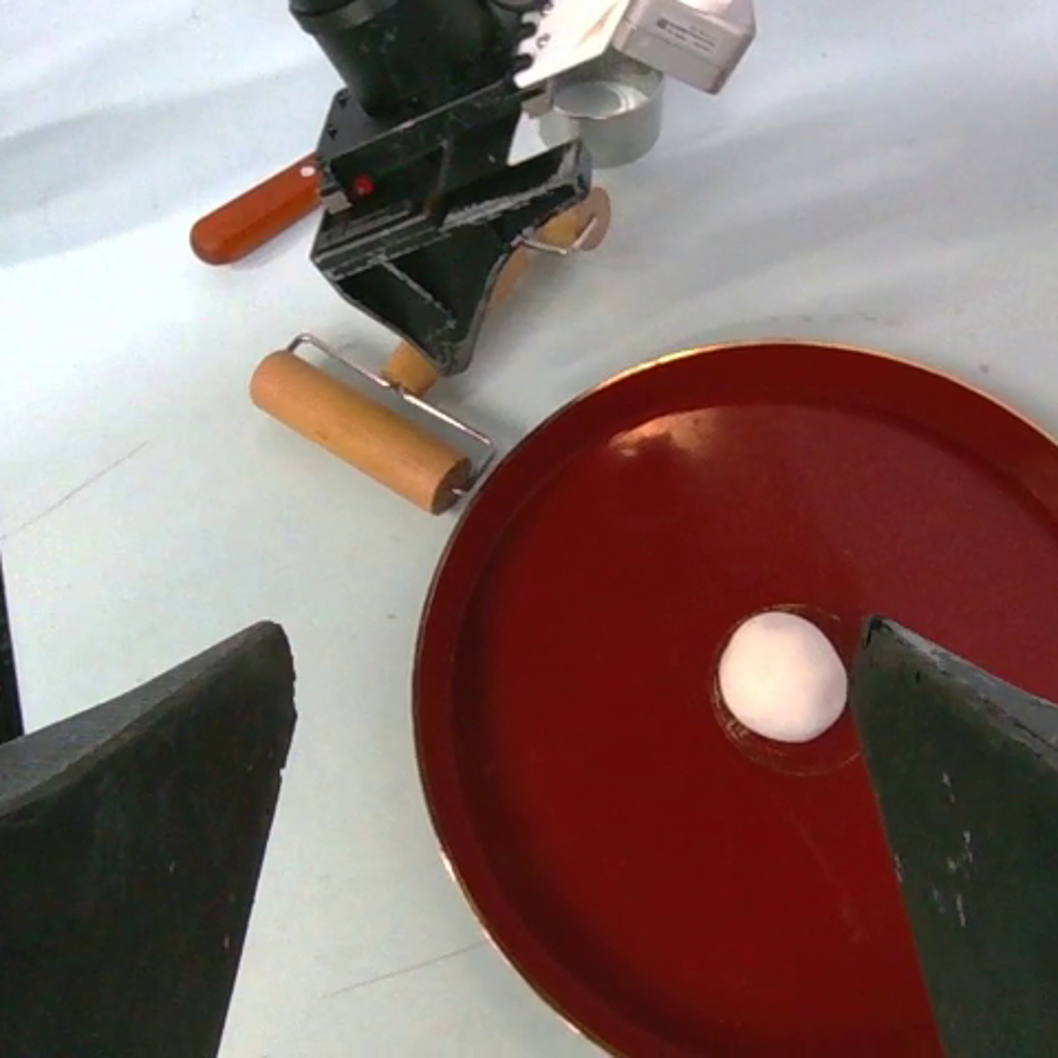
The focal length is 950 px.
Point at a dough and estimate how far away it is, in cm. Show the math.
Position in the image: (783, 671)
Edge pixels: (735, 631), (830, 726)
Apparent size = sqrt((830 - 735)^2 + (726 - 631)^2) = 134 px
True size ≈ 5.0 cm
Distance from the camera = focal length * true size / apparent size = 950 * 5.0 / 134 = 35.4 cm
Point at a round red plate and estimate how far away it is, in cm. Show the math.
Position in the image: (770, 474)
Edge pixels: (519, 967), (1031, 426)
Apparent size = sqrt((1031 - 519)^2 + (967 - 426)^2) = 745 px
True size ≈ 30.0 cm
Distance from the camera = focal length * true size / apparent size = 950 * 30.0 / 745 = 38.3 cm
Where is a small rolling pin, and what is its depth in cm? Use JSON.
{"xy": [336, 417], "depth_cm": 41.6}
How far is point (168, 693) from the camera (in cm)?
10.9
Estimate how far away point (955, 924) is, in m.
0.109
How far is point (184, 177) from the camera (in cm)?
51.1
